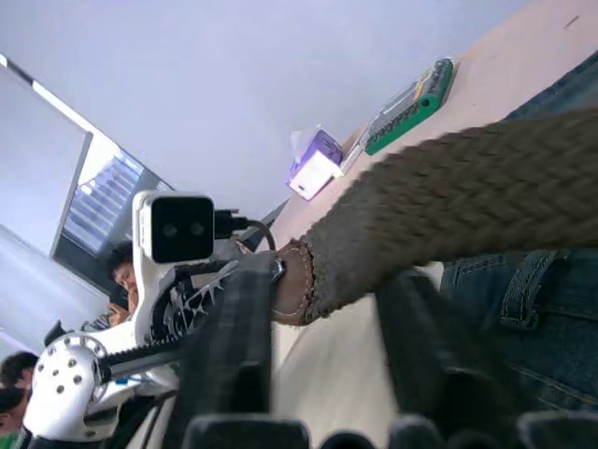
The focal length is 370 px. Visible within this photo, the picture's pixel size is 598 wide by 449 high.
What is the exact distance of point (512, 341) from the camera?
0.18 metres

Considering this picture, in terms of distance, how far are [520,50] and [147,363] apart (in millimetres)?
467

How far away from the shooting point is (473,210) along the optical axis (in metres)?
0.08

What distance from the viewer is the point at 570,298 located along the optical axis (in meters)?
0.17

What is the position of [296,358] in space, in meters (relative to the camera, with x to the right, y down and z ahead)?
(-0.004, 0.128, 0.346)

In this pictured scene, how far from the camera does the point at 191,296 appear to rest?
0.21 meters

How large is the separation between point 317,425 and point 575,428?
239mm

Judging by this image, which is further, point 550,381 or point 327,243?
point 550,381

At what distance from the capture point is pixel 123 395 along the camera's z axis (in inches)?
10.00

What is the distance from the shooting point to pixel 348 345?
29.3 centimetres

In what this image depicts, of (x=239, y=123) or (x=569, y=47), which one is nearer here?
(x=569, y=47)

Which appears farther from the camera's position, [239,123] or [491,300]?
[239,123]

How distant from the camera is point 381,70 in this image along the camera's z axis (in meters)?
0.85

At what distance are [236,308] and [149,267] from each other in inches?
6.46

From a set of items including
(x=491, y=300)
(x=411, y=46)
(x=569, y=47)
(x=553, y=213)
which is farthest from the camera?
(x=411, y=46)

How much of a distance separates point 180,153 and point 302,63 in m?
0.67

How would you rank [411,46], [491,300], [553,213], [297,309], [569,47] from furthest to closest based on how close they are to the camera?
[411,46] > [569,47] > [491,300] > [297,309] > [553,213]

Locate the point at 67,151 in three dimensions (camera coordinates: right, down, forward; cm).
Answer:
(-95.4, -29.8, 148.0)

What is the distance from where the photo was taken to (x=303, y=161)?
27.46 inches

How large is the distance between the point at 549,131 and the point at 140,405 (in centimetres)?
30.6

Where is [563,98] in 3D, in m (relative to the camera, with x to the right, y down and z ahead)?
(0.197, -0.094, 0.270)

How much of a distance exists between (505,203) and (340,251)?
0.04 m

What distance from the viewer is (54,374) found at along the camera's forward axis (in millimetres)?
245
